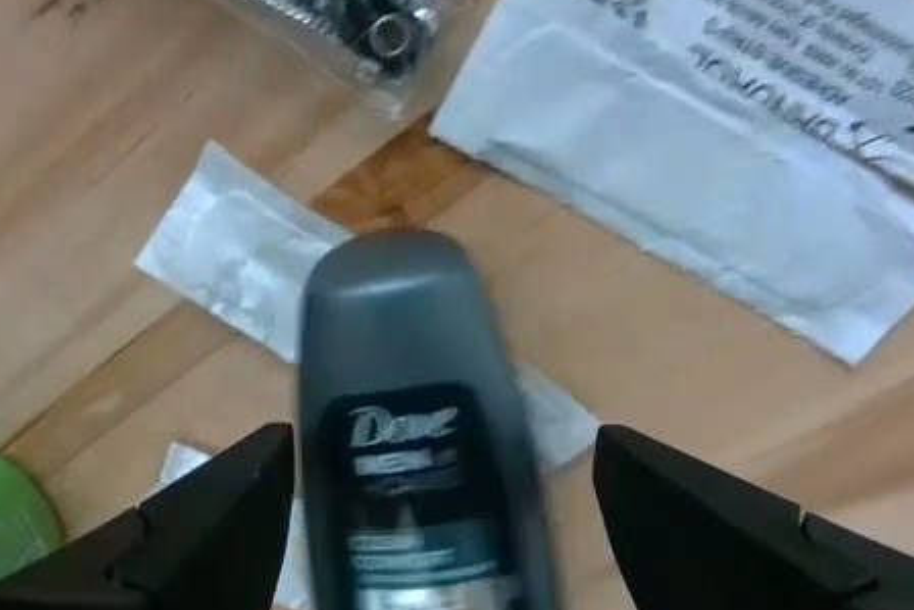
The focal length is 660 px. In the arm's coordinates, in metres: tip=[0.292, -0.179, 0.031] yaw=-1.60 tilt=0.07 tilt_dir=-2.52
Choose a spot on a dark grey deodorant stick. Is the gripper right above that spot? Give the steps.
Dark grey deodorant stick: pixel (423, 492)
Spot straight below the gripper: (439, 453)
Offset right in the image ≈ -0.003 m
Offset up in the image ≈ -0.007 m
Image right, in the arm's axes = (cos(yaw), sin(yaw)) = (cos(-1.60), sin(-1.60)) = (-0.029, -1.000)
Image up, in the arm's axes = (-sin(yaw), cos(yaw)) = (1.000, -0.029)
Move = offset right * image right + offset up * image up = -0.003 * (-0.029, -1.000) + (-0.007) * (1.000, -0.029) = (-0.007, 0.003) m
Goal = tip + move = (0.292, -0.179) + (-0.007, 0.003) = (0.285, -0.176) m
Length of the move = sqrt((-0.007)^2 + 0.003^2) = 0.008 m
Lined up (within 0.02 m)? 0.008 < 0.02, so yes
